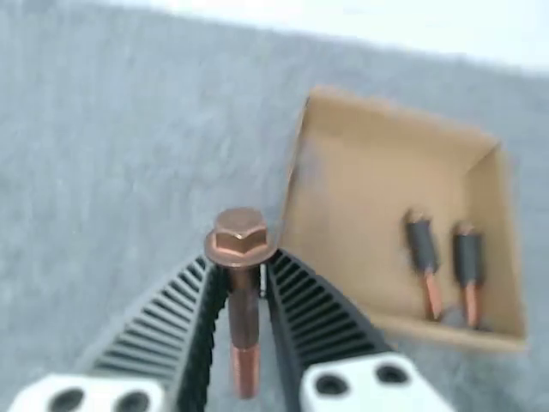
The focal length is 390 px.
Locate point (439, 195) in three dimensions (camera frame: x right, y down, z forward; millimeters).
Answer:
(133, -11, 310)

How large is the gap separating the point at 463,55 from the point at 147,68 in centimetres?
30.2

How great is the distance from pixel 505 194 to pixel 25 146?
0.34m

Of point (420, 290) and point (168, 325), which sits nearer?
point (168, 325)

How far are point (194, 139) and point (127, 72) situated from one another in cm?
8.0

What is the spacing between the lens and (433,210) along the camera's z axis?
0.30 m

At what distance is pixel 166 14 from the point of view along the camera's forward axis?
1.122 ft

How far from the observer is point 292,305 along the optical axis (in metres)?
0.10

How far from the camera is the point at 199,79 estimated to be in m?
0.32

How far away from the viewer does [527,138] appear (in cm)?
35.4

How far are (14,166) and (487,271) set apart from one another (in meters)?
0.34

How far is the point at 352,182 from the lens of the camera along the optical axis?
302 millimetres

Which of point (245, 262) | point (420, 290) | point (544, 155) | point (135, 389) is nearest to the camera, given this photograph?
point (135, 389)

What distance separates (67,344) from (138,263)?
5.9cm

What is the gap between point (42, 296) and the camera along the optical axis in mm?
234

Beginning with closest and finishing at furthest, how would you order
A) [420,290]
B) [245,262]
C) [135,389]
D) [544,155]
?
[135,389] → [245,262] → [420,290] → [544,155]

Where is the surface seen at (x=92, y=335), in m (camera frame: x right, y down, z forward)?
(-0.107, 0.074, 0.229)

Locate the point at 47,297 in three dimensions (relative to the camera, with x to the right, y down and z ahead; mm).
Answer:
(-136, 53, 234)

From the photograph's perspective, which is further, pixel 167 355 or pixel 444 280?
pixel 444 280

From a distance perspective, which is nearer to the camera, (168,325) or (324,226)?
(168,325)

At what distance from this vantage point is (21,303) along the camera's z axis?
23.0cm

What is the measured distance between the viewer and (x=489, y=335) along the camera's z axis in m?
0.25

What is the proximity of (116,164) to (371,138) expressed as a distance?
0.20 m
